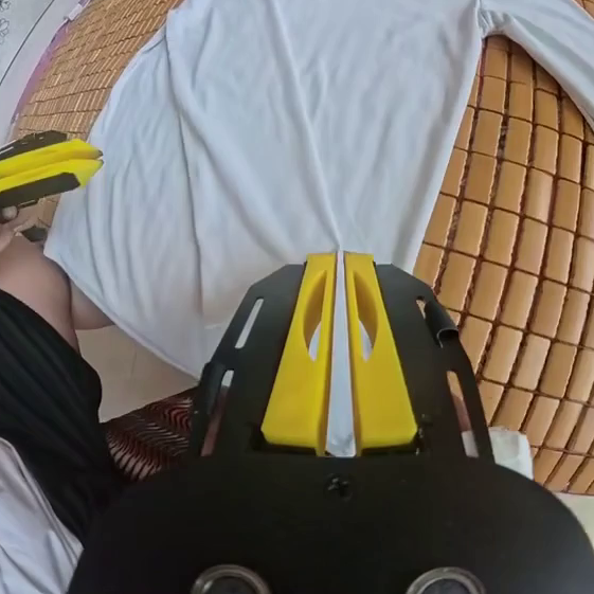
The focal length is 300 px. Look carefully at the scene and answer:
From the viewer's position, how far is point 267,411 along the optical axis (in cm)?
6.8

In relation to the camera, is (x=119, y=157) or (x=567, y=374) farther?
(x=119, y=157)

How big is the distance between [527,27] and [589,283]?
0.246 meters

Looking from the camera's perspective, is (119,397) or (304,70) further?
(119,397)

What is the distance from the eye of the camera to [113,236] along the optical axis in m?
0.321

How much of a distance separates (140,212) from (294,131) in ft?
0.640

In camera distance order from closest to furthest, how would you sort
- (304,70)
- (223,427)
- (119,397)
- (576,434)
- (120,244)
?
(223,427), (576,434), (304,70), (120,244), (119,397)

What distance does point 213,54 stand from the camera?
0.281 meters

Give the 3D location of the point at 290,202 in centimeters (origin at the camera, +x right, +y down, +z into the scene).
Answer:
(-0.6, -7.7, 23.9)

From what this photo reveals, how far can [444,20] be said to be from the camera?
0.604 ft

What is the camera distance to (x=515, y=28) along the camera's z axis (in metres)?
0.146

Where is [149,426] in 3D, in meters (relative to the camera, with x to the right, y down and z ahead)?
(-0.238, 0.211, 0.434)

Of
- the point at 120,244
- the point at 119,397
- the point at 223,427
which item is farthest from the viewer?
the point at 119,397

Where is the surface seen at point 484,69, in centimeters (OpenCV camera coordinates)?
(16.1, -19.6, 17.5)

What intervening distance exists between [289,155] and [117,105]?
324mm

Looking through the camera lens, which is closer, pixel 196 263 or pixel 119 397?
pixel 196 263

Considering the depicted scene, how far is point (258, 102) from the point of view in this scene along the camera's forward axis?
253 mm

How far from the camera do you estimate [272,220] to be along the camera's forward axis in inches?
9.60

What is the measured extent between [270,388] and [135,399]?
1253 mm

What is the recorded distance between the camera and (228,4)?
0.283 meters

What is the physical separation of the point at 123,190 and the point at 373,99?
0.302 meters

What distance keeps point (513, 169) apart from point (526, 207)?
0.031 meters

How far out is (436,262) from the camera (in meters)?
0.196
